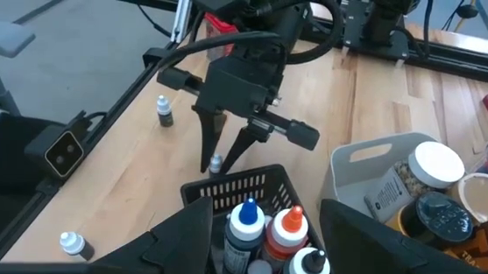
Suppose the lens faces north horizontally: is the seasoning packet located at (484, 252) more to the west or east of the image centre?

east

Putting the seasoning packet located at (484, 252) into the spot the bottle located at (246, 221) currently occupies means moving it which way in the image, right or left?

left

